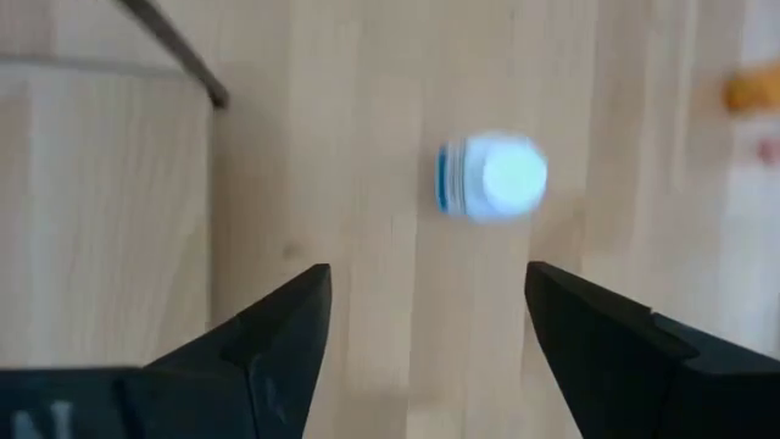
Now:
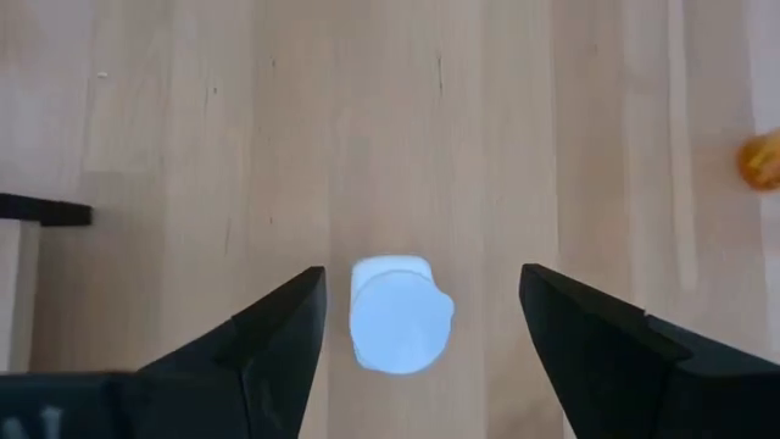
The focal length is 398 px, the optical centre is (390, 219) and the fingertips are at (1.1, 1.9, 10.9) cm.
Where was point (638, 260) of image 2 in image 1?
[643, 163]
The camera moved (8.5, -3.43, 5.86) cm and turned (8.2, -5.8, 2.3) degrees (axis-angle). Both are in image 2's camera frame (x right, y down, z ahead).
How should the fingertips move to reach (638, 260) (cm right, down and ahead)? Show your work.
Match in image 1: (643, 163)
Lens distortion: small
With the camera's turn undone = (643, 163) rotated by (-8.2, 5.8, -2.3) degrees = (699, 207)
Parallax in x = 699 − 638 = 61 px
Pixels from centre = 699 − 390 = 309 px
Depth = (focal length × move right − pixels from centre × move ahead) / parallax = (398 × 8.5 − 309 × 5.86) / 61 = (3383 − 1810.74) / 61 = 1572.26 / 61 = 25.8 cm
Right of the camera = (x − centre x) × depth / focal length = (638 − 390) × 25.8 / 398 = 16.1 cm
Down from the camera = (y − centre y) × depth / focal length = (260 − 219) × 25.8 / 398 = 2.7 cm
Offset = (right, down, depth) − fingertips = (16.1, 2.7, 25.8) − (1.1, 1.9, 10.9) = (15.0, 0.8, 14.9) cm
Between the fingers? no
